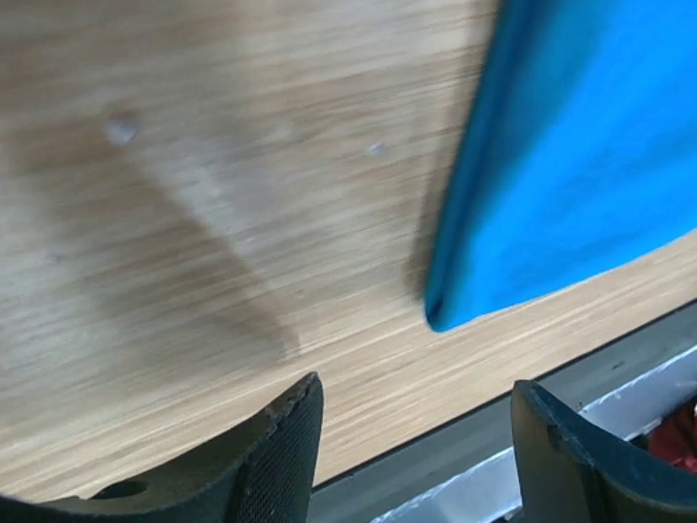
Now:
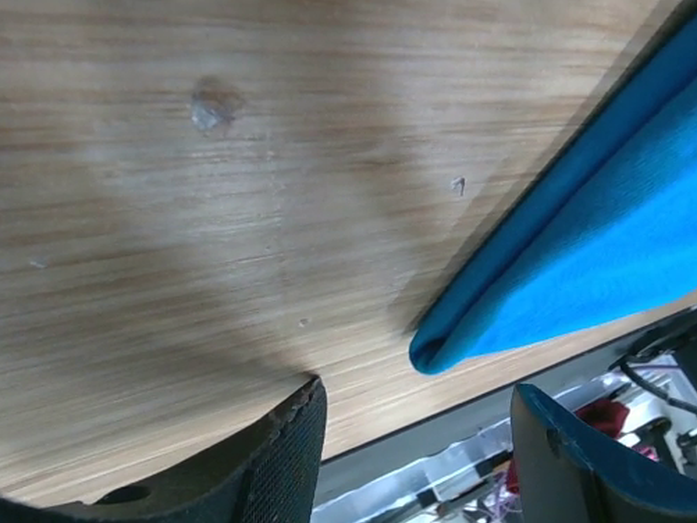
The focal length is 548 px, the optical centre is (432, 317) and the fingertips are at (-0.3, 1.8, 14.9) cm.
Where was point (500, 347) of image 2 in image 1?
[506, 303]
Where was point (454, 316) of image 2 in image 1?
[442, 276]
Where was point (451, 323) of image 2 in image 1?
[441, 283]
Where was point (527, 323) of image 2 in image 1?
[521, 274]
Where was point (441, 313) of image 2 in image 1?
[435, 274]
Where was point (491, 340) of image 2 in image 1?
[491, 291]
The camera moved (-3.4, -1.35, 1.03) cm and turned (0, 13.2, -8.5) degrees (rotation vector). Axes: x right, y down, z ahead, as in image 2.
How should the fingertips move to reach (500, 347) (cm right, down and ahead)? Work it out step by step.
Match in image 1: (506, 303)
Lens distortion: small
Without the rotation = (506, 303) rotated by (0, -13.2, 8.5) degrees = (381, 305)
Parallax in x = 381 - 500 = -119 px
Pixels from centre = 381 - 432 = -51 px
Depth = (focal length · move right - pixels from centre · move ahead) / parallax = (548 · (-3.4) - (-51) · 1.03) / (-119) = (-1863.2 - (-52.53)) / (-119) = -1810.67 / (-119) = 15.2 cm
Right of the camera = (x - centre x) · depth / focal length = (500 - 432) · 15.2 / 548 = 1.9 cm
Down from the camera = (y - centre y) · depth / focal length = (347 - 317) · 15.2 / 548 = 0.8 cm
Offset = (right, down, depth) - fingertips = (1.9, 0.8, 15.2) - (-0.3, 1.8, 14.9) = (2.2, -1.0, 0.3) cm
Is that point where the fingertips would close? maybe
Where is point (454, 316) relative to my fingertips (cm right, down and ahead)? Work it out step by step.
Match in image 1: (442, 276)
Lens distortion: small
Without the rotation = (442, 276) rotated by (0, -13.2, 8.5) degrees = (321, 268)
Parallax in x = 321 - 454 = -133 px
Pixels from centre = 321 - 432 = -111 px
Depth = (focal length · move right - pixels from centre · move ahead) / parallax = (548 · (-3.4) - (-111) · 1.03) / (-133) = (-1863.2 - (-114.33)) / (-133) = -1748.87 / (-133) = 13.1 cm
Right of the camera = (x - centre x) · depth / focal length = (454 - 432) · 13.1 / 548 = 0.5 cm
Down from the camera = (y - centre y) · depth / focal length = (316 - 317) · 13.1 / 548 = 0.0 cm
Offset = (right, down, depth) - fingertips = (0.5, 0.0, 13.1) - (-0.3, 1.8, 14.9) = (0.8, -1.8, -1.8) cm
Is that point where the fingertips would close? no
